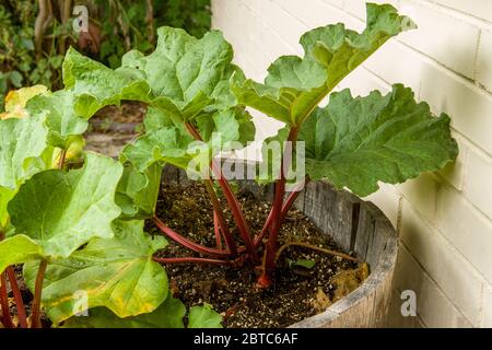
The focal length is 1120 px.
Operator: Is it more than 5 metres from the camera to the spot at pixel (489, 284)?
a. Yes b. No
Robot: b. No
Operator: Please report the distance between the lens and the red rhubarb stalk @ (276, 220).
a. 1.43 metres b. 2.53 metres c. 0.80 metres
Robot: b. 2.53 metres
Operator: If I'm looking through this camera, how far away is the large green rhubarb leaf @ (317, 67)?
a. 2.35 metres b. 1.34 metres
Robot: a. 2.35 metres
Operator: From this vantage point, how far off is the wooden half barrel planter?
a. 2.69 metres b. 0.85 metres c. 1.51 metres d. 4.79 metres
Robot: a. 2.69 metres
